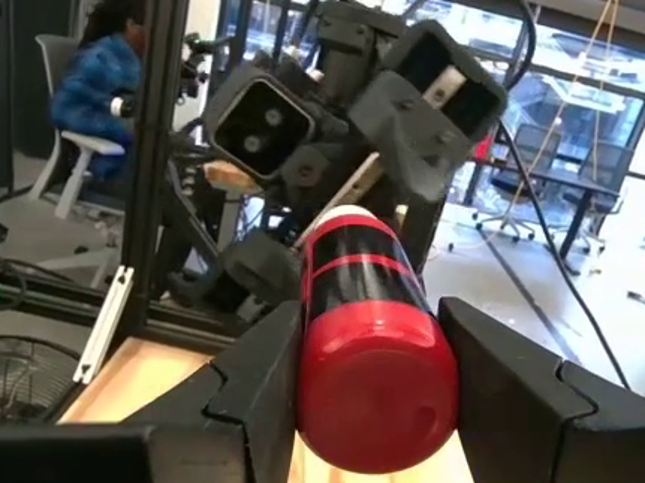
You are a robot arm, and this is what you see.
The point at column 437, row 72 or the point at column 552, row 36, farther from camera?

The point at column 552, row 36.

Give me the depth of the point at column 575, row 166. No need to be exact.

Approximately 4.6m.

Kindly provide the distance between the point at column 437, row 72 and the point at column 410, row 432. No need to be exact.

Approximately 0.2m.

